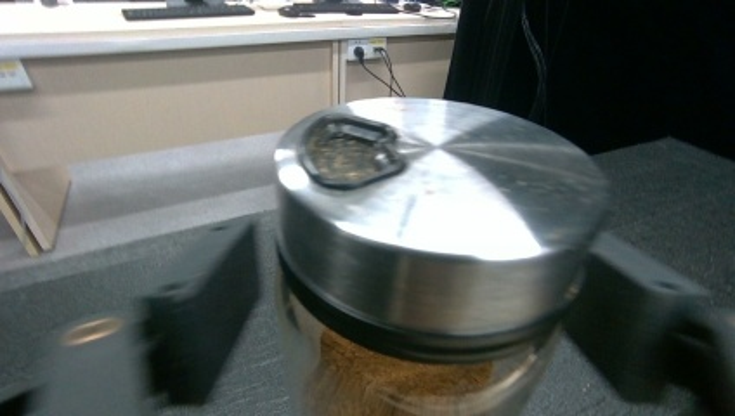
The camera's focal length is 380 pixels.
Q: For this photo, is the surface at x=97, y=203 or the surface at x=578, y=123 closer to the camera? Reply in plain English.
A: Closer: the surface at x=578, y=123
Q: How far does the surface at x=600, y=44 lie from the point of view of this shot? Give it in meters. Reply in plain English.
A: Maybe 1.01 m.
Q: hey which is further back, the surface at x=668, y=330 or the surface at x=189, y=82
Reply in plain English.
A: The surface at x=189, y=82 lies farther out.
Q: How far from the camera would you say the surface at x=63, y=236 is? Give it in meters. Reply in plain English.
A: It's roughly 1.33 m from the lens.
